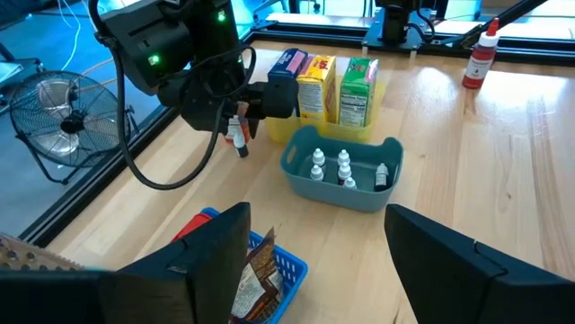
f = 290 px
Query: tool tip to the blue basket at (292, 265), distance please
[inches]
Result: approx. 8.5 inches
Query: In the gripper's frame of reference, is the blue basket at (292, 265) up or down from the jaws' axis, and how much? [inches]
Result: 5.9 inches down
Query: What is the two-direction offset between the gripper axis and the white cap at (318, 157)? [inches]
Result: 1.2 inches right / 3.1 inches down
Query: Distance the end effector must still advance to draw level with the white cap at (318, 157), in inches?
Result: approx. 11.9 inches
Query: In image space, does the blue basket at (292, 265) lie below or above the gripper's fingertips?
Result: below
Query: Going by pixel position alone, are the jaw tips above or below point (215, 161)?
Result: below
